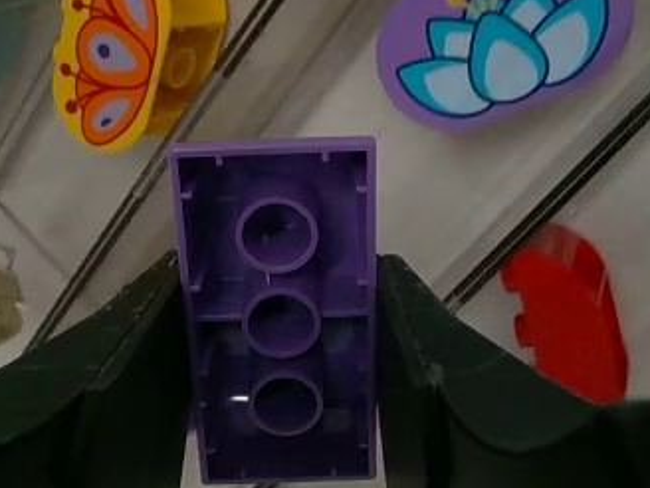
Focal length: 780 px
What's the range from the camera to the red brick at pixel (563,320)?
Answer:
20.2 cm
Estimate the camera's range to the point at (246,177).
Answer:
12.7 cm
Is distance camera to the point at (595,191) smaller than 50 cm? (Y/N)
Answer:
Y
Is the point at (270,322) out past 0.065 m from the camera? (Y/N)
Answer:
Y
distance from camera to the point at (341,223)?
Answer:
12.9 cm
